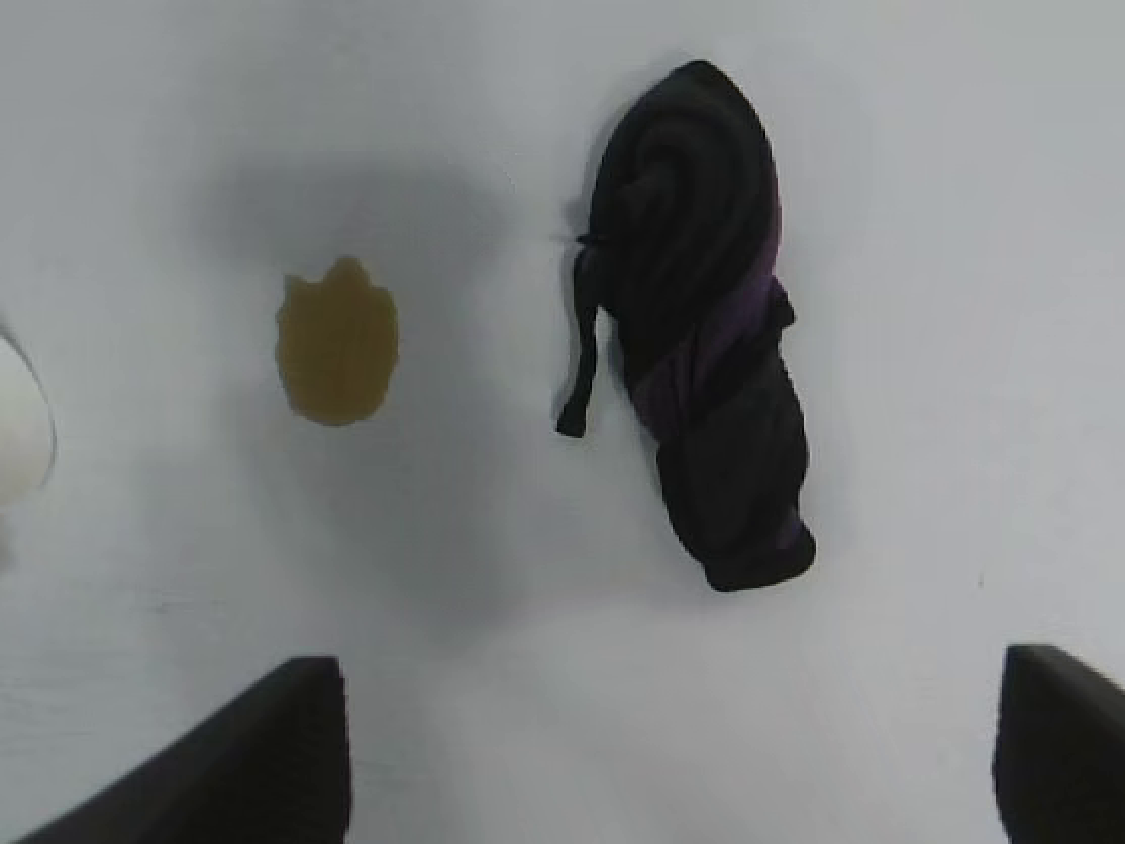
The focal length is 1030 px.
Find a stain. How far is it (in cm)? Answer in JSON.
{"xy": [338, 322], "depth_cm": 30.1}
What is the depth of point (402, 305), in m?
0.297
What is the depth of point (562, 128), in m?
0.285
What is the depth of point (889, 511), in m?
0.262
